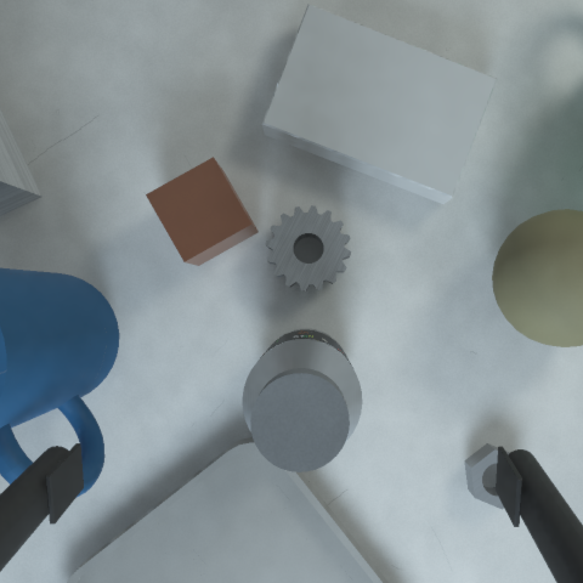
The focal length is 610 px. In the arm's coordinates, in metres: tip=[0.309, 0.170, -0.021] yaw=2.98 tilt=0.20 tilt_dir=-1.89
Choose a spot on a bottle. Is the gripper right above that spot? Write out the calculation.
Bottle: at (301, 401)
Spot straight below the gripper: (295, 429)
Offset right in the picture ≈ 0.002 m
Offset up in the picture ≈ 0.008 m
Picture right, in the arm's axes = (cos(yaw), sin(yaw)) = (cos(2.98), sin(2.98)) = (-0.987, 0.161)
Picture up, in the arm's axes = (-sin(yaw), cos(yaw)) = (-0.161, -0.987)
Move = offset right · picture right + offset up · picture up = 0.002 · (-0.987, 0.161) + 0.008 · (-0.161, -0.987) = (-0.003, -0.008) m
Goal = tip + move = (0.309, 0.170) + (-0.003, -0.008) = (0.306, 0.162) m
Length of the move = √((-0.003)² + (-0.008)²) = 0.009 m
Lined up (within 0.02 m)? 0.009 < 0.02, so yes
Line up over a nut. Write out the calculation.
Nut: at (476, 473)
Spot straight below the gripper: (295, 429)
Offset right in the picture ≈ 0.085 m
Offset up in the picture ≈ -0.046 m
Picture right, in the arm's axes = (cos(yaw), sin(yaw)) = (cos(2.98), sin(2.98)) = (-0.987, 0.161)
Picture up, in the arm's axes = (-sin(yaw), cos(yaw)) = (-0.161, -0.987)
Move = offset right · picture right + offset up · picture up = 0.085 · (-0.987, 0.161) + (-0.046) · (-0.161, -0.987) = (-0.076, 0.059) m
Goal = tip + move = (0.309, 0.170) + (-0.076, 0.059) = (0.233, 0.229) m
Length of the move = √((-0.076)² + 0.059²) = 0.096 m
Already lined up (within 0.02 m)? 0.096 ≥ 0.02, so no
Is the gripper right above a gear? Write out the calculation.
Gear: at (307, 228)
Spot straight below the gripper: (295, 429)
Offset right in the picture ≈ 0.002 m
Offset up in the picture ≈ 0.072 m
Picture right, in the arm's axes = (cos(yaw), sin(yaw)) = (cos(2.98), sin(2.98)) = (-0.987, 0.161)
Picture up, in the arm's axes = (-sin(yaw), cos(yaw)) = (-0.161, -0.987)
Move = offset right · picture right + offset up · picture up = 0.002 · (-0.987, 0.161) + 0.072 · (-0.161, -0.987) = (-0.014, -0.071) m
Goal = tip + move = (0.309, 0.170) + (-0.014, -0.071) = (0.295, 0.099) m
Length of the move = √((-0.014)² + (-0.071)²) = 0.072 m
Lined up (within 0.02 m)? 0.072 ≥ 0.02, so no
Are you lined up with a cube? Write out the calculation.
Cube: at (202, 213)
Spot straight below the gripper: (295, 429)
Offset right in the picture ≈ -0.045 m
Offset up in the picture ≈ 0.077 m
Picture right, in the arm's axes = (cos(yaw), sin(yaw)) = (cos(2.98), sin(2.98)) = (-0.987, 0.161)
Picture up, in the arm's axes = (-sin(yaw), cos(yaw)) = (-0.161, -0.987)
Move = offset right · picture right + offset up · picture up = -0.045 · (-0.987, 0.161) + 0.077 · (-0.161, -0.987) = (0.032, -0.083) m
Goal = tip + move = (0.309, 0.170) + (0.032, -0.083) = (0.341, 0.087) m
Length of the move = √(0.032² + (-0.083)²) = 0.089 m
Lined up (within 0.02 m)? 0.089 ≥ 0.02, so no
